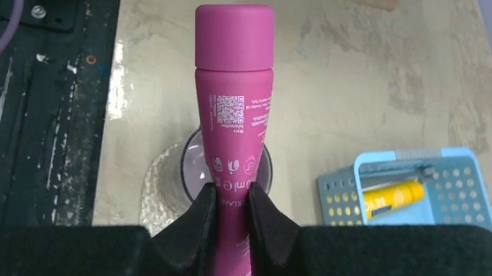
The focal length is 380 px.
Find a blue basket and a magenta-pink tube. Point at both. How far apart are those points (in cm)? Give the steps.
Blue basket: at (454, 204), depth ≈ 51.6 cm
Magenta-pink tube: at (234, 31), depth ≈ 12.8 cm
Difference across the image ≈ 34.2 cm
Depth difference = 51.6 - 12.8 = 38.8 cm
Distance = √(difference across the image² + depth difference²) = √(34.2² + 38.8²) = 51.7 cm
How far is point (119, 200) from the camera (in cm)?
37.9
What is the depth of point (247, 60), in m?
0.129
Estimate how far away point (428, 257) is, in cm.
3.2
